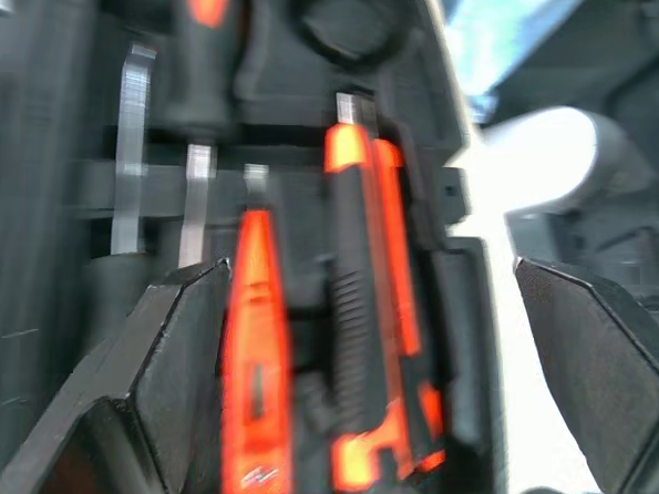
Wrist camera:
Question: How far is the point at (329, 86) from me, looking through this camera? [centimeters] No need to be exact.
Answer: 18 cm

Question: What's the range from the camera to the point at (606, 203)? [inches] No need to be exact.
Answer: 15 in

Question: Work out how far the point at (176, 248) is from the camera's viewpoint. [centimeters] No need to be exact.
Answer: 14 cm

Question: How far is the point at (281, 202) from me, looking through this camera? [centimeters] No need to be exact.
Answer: 15 cm

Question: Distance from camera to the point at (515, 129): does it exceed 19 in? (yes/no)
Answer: no

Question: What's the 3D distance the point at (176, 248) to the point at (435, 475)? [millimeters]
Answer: 112 mm

